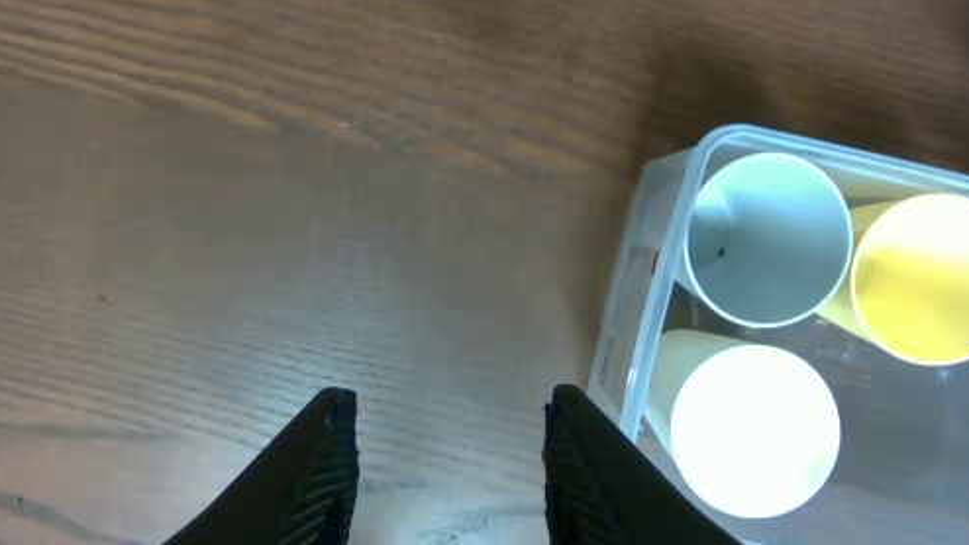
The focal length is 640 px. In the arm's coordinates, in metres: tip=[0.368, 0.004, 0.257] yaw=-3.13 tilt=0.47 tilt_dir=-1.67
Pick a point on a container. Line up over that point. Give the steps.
Container: at (948, 463)
Where the gripper would land: (407, 259)
Offset right in the image ≈ 0.326 m
Offset up in the image ≈ -0.121 m
Image right, in the arm's axes = (cos(yaw), sin(yaw)) = (cos(-3.13), sin(-3.13)) = (-1.000, -0.012)
Image up, in the arm's axes = (-sin(yaw), cos(yaw)) = (0.012, -1.000)
Move = offset right · image right + offset up · image up = 0.326 · (-1.000, -0.012) + (-0.121) · (0.012, -1.000) = (-0.327, 0.117) m
New position = tip + move = (0.368, 0.004) + (-0.327, 0.117) = (0.041, 0.121) m
Distance to move = √((-0.327)² + 0.117²) = 0.347 m
Lined up already (within 0.02 m)? 0.347 ≥ 0.02, so no
